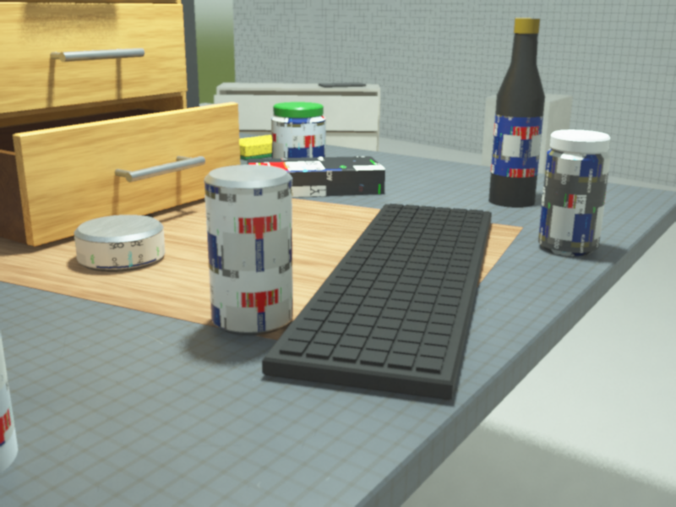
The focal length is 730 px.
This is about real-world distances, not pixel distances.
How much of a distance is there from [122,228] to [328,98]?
172.4 cm

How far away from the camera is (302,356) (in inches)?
19.87

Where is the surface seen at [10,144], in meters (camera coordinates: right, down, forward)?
(-0.403, -0.134, 0.904)

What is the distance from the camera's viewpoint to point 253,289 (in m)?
0.552

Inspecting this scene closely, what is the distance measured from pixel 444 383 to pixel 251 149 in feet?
2.655

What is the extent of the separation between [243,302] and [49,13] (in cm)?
47.2

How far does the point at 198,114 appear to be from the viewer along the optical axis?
0.910m

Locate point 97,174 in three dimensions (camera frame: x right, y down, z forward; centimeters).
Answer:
(-26.1, -8.6, 79.9)

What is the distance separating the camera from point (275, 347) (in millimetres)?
517

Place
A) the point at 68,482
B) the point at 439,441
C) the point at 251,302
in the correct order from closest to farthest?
the point at 68,482 < the point at 439,441 < the point at 251,302

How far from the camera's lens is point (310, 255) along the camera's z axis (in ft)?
2.468

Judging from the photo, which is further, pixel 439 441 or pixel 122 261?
pixel 122 261

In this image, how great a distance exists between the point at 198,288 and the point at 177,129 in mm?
295

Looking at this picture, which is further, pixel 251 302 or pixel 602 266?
pixel 602 266

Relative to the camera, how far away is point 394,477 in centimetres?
40.4

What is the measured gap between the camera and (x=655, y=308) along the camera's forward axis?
2275 mm

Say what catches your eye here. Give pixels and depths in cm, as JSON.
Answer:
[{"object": "bottle", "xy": [518, 123], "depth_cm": 90.9}, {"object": "jar", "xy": [574, 192], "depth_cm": 73.3}, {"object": "box", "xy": [330, 175], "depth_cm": 97.9}]

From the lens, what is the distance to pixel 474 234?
76.9 centimetres
